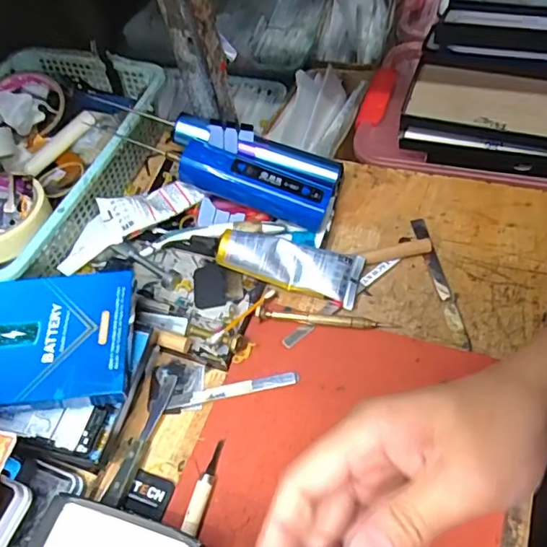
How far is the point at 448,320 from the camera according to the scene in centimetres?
40.9

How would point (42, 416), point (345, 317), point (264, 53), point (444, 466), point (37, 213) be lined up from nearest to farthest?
1. point (444, 466)
2. point (42, 416)
3. point (345, 317)
4. point (37, 213)
5. point (264, 53)

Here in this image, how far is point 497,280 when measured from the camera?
1.394ft

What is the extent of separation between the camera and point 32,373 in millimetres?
358

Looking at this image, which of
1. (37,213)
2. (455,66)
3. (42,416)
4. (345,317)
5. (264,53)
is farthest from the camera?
(264,53)

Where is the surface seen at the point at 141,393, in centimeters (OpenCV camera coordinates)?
(-10.0, 9.1, 41.1)

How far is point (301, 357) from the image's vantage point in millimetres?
408

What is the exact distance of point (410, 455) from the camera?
238 mm

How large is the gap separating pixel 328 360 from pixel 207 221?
0.170 m

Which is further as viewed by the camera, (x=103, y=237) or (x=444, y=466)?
(x=103, y=237)

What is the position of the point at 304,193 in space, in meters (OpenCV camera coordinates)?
(0.026, -0.067, 0.452)

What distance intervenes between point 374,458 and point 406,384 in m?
0.156

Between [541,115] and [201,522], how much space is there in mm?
456

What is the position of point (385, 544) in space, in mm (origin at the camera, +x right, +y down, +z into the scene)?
(45, 110, 218)

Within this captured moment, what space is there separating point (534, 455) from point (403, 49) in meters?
0.520

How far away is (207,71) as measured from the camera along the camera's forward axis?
1.452 ft

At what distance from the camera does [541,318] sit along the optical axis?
0.403m

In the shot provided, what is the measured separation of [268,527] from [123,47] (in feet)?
2.479

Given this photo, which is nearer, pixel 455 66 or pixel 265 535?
pixel 265 535

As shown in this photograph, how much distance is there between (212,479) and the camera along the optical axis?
360mm

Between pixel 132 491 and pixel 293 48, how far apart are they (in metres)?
0.625

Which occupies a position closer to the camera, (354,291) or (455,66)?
(354,291)

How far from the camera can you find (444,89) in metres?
0.540
